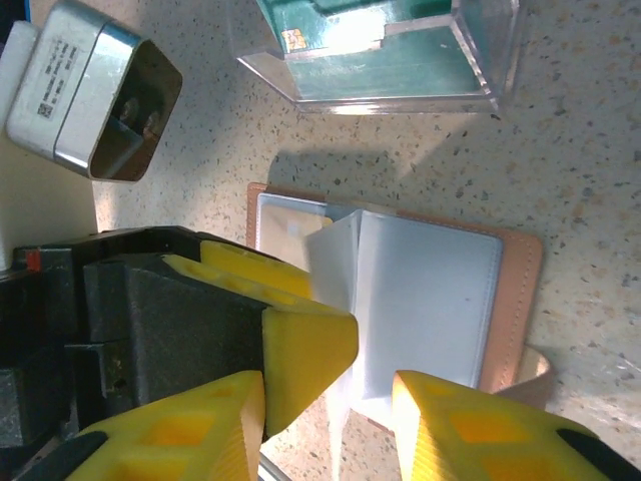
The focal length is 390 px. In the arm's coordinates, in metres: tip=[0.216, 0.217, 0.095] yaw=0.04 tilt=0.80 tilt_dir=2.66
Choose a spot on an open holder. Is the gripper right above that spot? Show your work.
Open holder: at (516, 301)
Spot straight below the gripper: (468, 316)
Offset right in the image ~ 0.017 m
Offset up in the image ~ 0.008 m
Image right, in the arm's axes = (cos(yaw), sin(yaw)) = (cos(0.04), sin(0.04)) = (0.999, 0.040)
Image up, in the arm's axes = (-sin(yaw), cos(yaw)) = (-0.040, 0.999)
Move = offset right * image right + offset up * image up = 0.017 * (0.999, 0.040) + 0.008 * (-0.040, 0.999) = (0.017, 0.009) m
Target = tip + move = (0.216, 0.217) + (0.017, 0.009) = (0.233, 0.226) m
Distance to move = sqrt(0.017**2 + 0.009**2) = 0.019 m
Lined up (within 0.02 m)? 0.019 < 0.02, so yes
